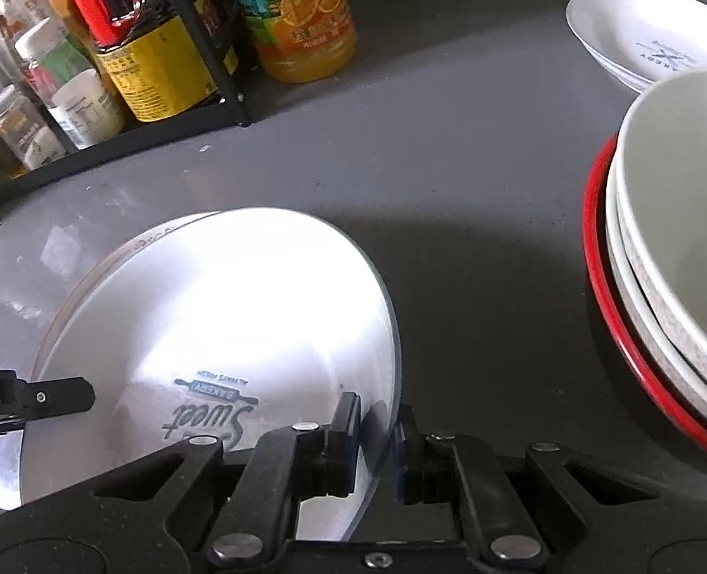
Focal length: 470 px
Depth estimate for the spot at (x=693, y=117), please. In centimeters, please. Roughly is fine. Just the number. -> 15
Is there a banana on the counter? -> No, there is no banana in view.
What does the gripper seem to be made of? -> Black plastic with metal screws
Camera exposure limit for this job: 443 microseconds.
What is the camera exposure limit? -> The camera exposure limit is 443 microseconds.
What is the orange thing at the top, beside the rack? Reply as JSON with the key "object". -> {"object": "bottle"}
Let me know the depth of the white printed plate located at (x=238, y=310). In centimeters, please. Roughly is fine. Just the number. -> 21
